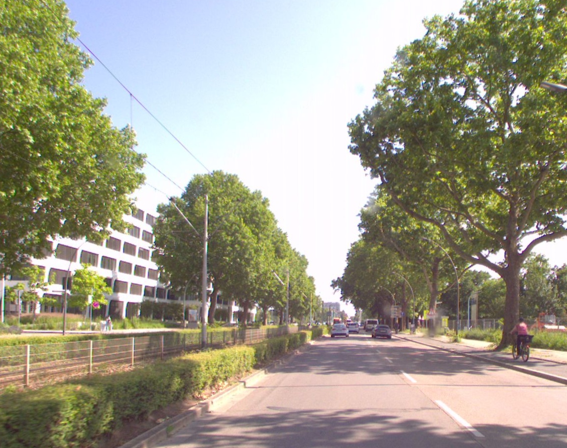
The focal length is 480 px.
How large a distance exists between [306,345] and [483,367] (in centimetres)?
1651

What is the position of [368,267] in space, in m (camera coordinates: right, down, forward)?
(12.97, 6.40, 71.55)

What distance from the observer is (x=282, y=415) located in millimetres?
7800

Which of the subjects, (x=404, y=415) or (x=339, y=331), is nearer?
(x=404, y=415)

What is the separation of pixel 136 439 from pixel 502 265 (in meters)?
28.2

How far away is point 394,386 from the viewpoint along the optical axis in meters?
11.1

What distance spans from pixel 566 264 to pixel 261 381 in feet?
246

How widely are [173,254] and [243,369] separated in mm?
59091

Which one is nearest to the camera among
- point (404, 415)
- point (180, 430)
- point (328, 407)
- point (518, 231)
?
point (180, 430)

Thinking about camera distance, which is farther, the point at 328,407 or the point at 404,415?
the point at 328,407

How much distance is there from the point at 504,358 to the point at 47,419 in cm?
1967

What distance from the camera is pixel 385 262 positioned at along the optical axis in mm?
67673

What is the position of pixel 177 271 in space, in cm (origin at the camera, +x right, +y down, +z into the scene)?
(-1505, 711, 7246)

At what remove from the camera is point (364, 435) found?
6.17 metres

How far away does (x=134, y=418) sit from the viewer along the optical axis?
6.17m

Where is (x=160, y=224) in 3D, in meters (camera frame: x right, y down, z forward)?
(-18.07, 0.46, 76.88)

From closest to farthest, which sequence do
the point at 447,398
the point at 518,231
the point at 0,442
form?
the point at 0,442 < the point at 447,398 < the point at 518,231

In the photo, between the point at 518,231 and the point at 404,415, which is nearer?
the point at 404,415

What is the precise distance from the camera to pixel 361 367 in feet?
52.5

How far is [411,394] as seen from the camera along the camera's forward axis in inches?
380

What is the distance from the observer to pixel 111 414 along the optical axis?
5410 mm

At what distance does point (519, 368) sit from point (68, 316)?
58056 millimetres

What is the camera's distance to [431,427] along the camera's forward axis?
6483 millimetres
